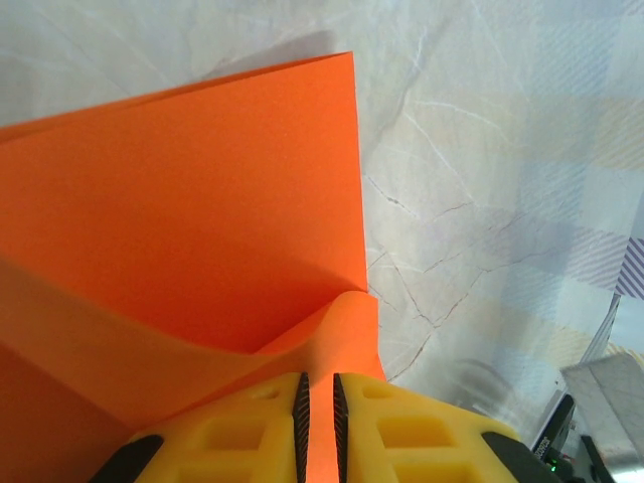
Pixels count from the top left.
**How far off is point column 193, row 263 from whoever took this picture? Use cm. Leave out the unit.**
6.5

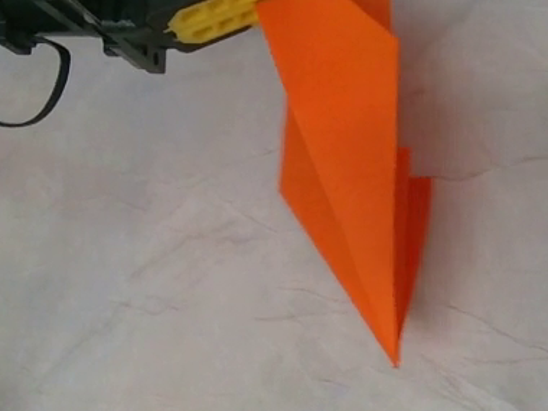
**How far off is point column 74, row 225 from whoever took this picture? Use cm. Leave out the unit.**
45.9

